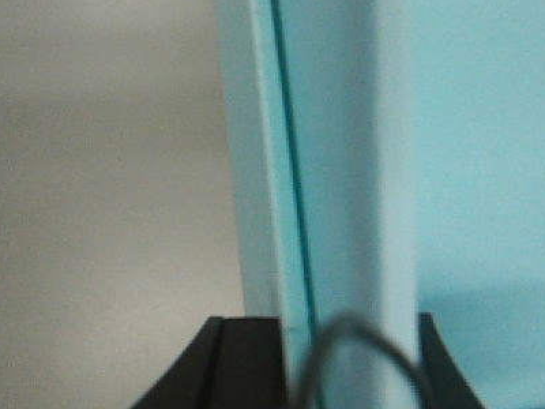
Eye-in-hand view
need distance the surface at <282, 226> to the surface at <476, 120>
A rough figure will do. Tell me briefly. From the surface at <282, 226> to the surface at <476, 120> it is 0.08 m.
How far away from the viewer does the surface at <282, 226> sit? A rough figure will do. Tell me briefly. The z-distance from the camera to the surface at <282, 226> is 0.10 m.
Tell me how far into the scene the surface at <312, 104> sits, measured from the camera. A rough figure will do. Tell me briefly. The camera is separated from the surface at <312, 104> by 0.09 m.
I'd like the distance from the camera to the surface at <476, 120>. A rough figure will do. Tell me briefly. The range from the camera to the surface at <476, 120> is 0.16 m.
The surface at <229, 30> is how far from the camera? A rough figure will do. Tell me briefly. In this image, the depth of the surface at <229, 30> is roughly 0.18 m.
What's the distance from my viewpoint to the surface at <252, 408>? A rough figure will do. Tell me briefly. The range from the camera to the surface at <252, 408> is 0.08 m.
